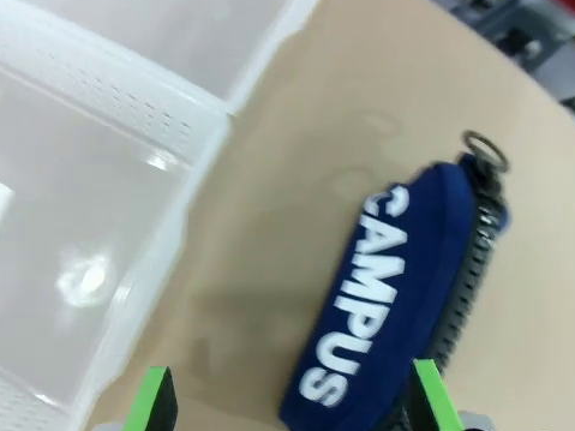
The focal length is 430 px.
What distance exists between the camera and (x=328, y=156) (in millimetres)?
318

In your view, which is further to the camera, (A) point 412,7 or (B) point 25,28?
(A) point 412,7

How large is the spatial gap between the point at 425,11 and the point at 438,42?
0.035 metres

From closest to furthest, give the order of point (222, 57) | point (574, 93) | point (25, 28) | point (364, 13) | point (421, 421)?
point (421, 421) → point (25, 28) → point (222, 57) → point (364, 13) → point (574, 93)

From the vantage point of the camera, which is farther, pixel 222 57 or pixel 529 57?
pixel 529 57

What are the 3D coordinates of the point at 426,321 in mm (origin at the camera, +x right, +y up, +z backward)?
(73, -54, -214)

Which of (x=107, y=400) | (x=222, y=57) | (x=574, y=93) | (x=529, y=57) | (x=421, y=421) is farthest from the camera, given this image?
(x=574, y=93)

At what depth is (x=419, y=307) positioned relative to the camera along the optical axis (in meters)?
0.223

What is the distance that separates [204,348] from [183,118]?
0.145m

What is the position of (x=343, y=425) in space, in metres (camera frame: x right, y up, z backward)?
(0.030, -0.109, -0.209)

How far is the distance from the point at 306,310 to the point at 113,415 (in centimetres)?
14.9

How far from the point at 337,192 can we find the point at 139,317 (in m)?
0.172

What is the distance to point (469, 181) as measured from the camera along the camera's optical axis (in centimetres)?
24.9

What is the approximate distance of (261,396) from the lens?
0.898 feet

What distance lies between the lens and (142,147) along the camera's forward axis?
28.1 centimetres

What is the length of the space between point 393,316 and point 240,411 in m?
0.120

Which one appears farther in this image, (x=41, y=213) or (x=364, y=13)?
(x=364, y=13)

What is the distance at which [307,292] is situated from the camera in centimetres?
29.5

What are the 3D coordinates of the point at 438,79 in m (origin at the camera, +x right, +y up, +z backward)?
(0.134, 0.122, -0.362)

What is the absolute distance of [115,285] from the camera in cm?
26.1

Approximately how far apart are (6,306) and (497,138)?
0.420 metres

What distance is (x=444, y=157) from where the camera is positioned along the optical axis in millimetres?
347

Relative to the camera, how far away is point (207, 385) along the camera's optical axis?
0.266m
